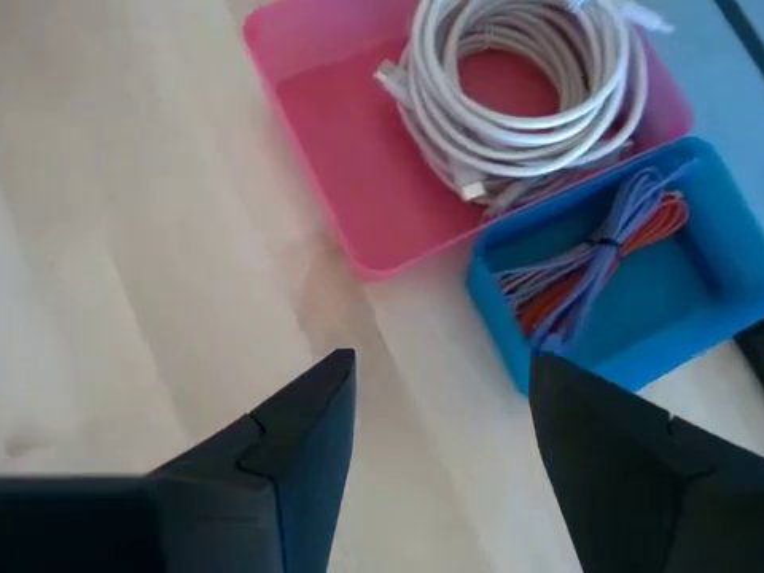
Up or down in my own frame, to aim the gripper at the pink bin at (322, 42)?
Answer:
up
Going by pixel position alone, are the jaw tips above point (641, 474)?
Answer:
yes
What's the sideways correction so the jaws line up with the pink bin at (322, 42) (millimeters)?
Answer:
65 millimeters left
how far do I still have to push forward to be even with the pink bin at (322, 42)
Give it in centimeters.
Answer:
30.5 centimeters
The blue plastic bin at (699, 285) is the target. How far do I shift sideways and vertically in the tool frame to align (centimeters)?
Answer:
21.8 centimeters right, 8.3 centimeters down
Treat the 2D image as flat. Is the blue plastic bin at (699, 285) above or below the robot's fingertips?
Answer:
above
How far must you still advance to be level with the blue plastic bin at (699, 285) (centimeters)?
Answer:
26.9 centimeters
